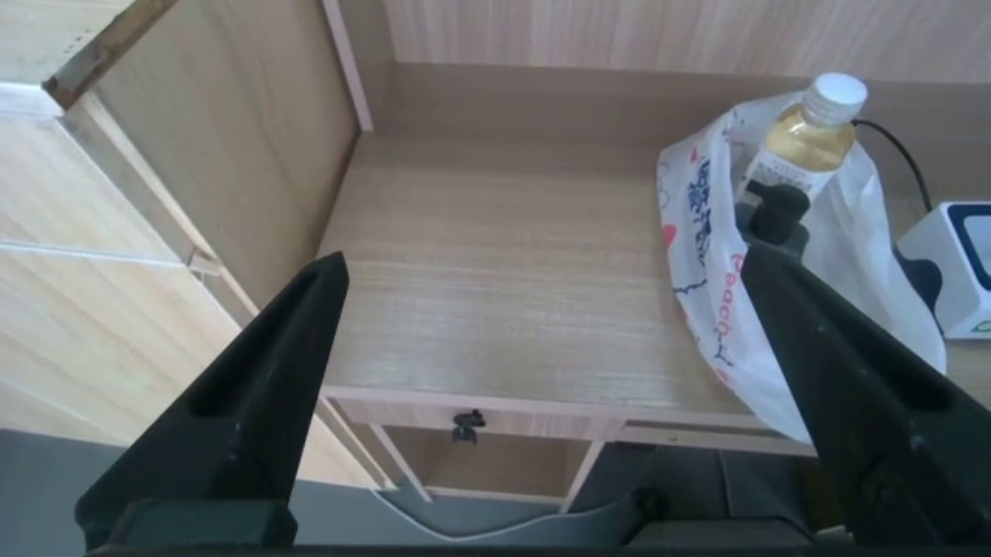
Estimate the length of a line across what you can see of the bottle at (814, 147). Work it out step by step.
True span ≈ 5.9 cm
Edges: (773, 124), (841, 163)
Span in the image = sqrt((841 - 773)^2 + (163 - 124)^2) = 78 px
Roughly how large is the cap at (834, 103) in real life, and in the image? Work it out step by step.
True span ≈ 3.7 cm
Edges: (834, 73), (834, 124)
Span in the image = 124 - 73 = 51 px
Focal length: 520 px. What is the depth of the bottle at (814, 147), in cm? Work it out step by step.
Depth = focal length * true span / span in the image = 520 * 5.9 / 78 = 39.3 cm
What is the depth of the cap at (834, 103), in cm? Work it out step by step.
Depth = focal length * true span / span in the image = 520 * 3.7 / 51 = 37.7 cm
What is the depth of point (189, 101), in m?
0.344
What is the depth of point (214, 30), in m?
0.357
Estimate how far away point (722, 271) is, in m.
0.394
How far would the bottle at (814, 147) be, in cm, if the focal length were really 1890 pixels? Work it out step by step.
Depth = focal length * true span / span in the image = 1890 * 5.9 / 78 = 143.0 cm
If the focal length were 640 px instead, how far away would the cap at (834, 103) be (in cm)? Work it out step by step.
Depth = focal length * true span / span in the image = 640 * 3.7 / 51 = 46.4 cm
